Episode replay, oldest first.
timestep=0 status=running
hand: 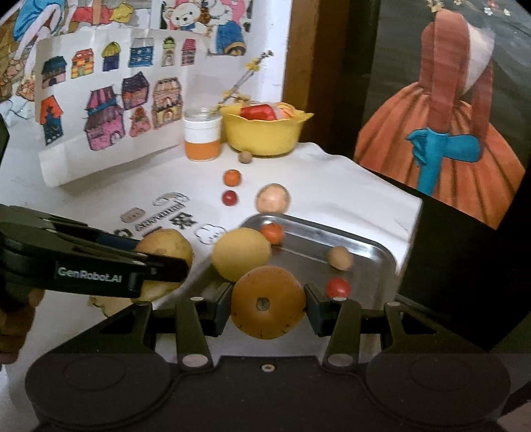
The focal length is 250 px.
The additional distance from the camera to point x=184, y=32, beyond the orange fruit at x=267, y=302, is 0.23 meters.
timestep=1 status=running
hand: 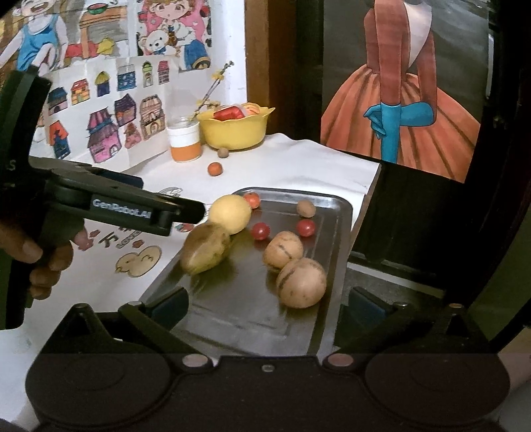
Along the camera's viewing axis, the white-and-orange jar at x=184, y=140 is 0.55 meters out.
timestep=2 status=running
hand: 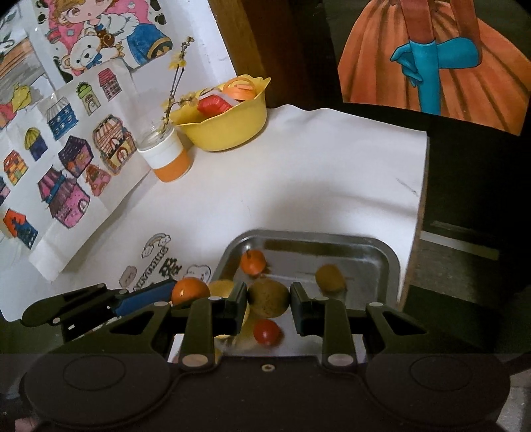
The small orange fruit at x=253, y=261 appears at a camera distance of 0.28 meters.
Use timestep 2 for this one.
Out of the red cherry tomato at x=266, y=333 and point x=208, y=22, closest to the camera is the red cherry tomato at x=266, y=333.
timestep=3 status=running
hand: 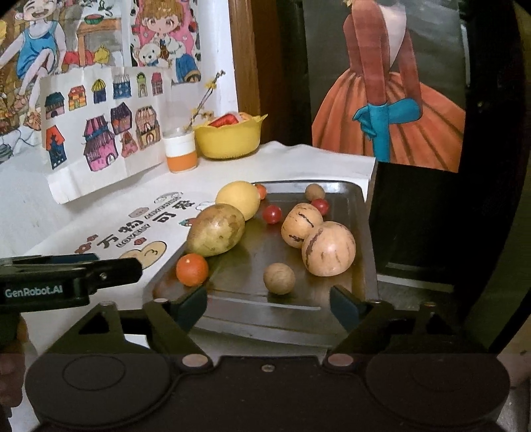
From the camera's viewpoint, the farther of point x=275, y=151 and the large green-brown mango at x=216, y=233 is point x=275, y=151.
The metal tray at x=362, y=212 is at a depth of 0.29 meters.
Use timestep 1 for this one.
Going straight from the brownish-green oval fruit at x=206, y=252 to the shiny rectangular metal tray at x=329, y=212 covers 0.21 meters.
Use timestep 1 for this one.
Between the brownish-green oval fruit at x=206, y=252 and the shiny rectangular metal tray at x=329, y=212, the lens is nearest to the brownish-green oval fruit.
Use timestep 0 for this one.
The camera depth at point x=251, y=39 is 0.51 meters.
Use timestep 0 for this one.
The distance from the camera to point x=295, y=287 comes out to 0.13 meters.
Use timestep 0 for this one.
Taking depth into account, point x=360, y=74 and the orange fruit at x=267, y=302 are 0.79 meters apart.
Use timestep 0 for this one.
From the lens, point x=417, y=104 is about 0.59 meters away.
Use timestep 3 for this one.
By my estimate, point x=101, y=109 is 0.38 meters from the camera.
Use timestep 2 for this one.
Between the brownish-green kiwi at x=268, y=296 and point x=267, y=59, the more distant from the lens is point x=267, y=59.
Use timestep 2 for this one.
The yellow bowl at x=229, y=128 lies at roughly 0.42 meters from the camera.
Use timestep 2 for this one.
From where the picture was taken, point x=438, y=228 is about 0.86 meters away.
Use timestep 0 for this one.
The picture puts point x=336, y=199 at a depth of 0.43 meters.
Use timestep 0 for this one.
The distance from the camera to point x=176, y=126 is 0.48 meters.
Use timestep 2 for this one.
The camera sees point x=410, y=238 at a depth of 0.25 meters.
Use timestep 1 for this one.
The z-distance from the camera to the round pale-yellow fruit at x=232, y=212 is 0.33 meters.
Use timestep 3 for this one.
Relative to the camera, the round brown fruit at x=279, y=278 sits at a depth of 0.20 meters.
